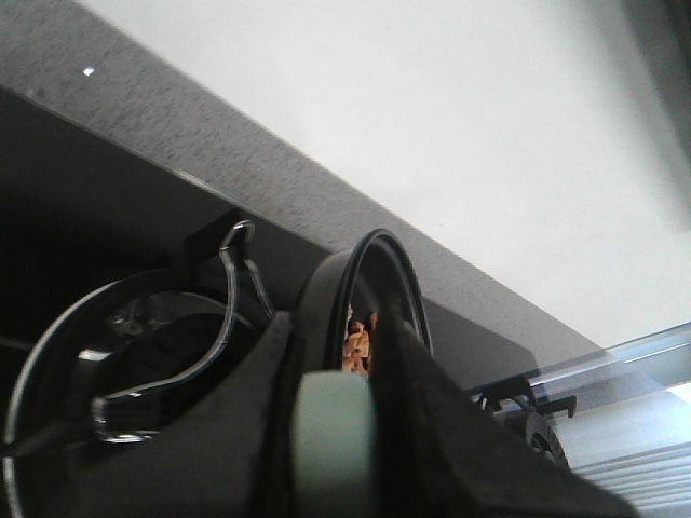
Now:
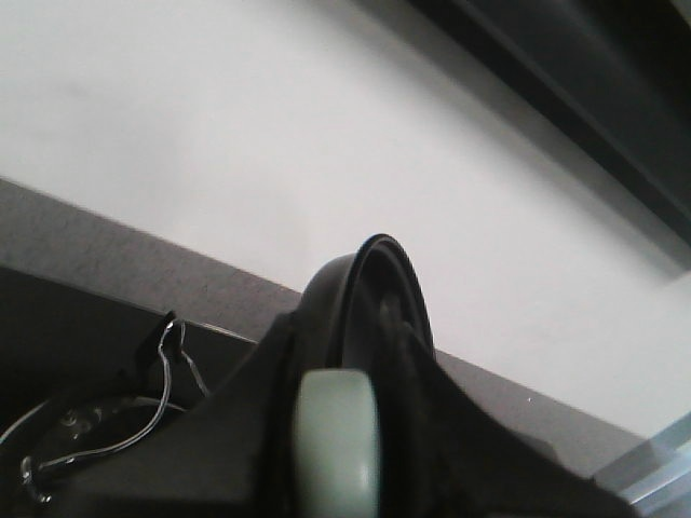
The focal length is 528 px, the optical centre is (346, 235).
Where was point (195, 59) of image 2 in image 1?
out of view
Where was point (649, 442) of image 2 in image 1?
[601, 354]
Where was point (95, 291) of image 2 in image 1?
[138, 153]
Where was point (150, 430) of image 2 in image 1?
[217, 350]
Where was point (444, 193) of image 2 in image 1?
[530, 103]
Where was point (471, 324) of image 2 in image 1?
[494, 234]
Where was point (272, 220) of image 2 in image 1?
[334, 95]
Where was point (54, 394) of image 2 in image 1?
[100, 279]
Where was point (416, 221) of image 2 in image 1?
[487, 126]
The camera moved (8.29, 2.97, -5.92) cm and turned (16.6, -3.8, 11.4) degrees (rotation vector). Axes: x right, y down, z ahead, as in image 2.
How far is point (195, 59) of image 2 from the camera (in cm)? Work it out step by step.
In image 1: out of view, so can't triangulate
Estimated depth ≈ 40.4 cm
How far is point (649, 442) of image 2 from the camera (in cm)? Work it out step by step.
In image 1: (601, 354)
Lens distortion: small
Without the rotation = (601, 354) rotated by (-16.6, 3.8, -11.4) degrees = (713, 471)
Shift in x = 713 - 649 = 64 px
Pixels from centre = 713 - 346 = 367 px
Depth = (focal length * move right - pixels from centre * move ahead) / shift = (528 * 8.29 - 367 * (-5.92)) / 64 = (4377.12 - (-2172.64)) / 64 = 6549.76 / 64 = 102.3 cm
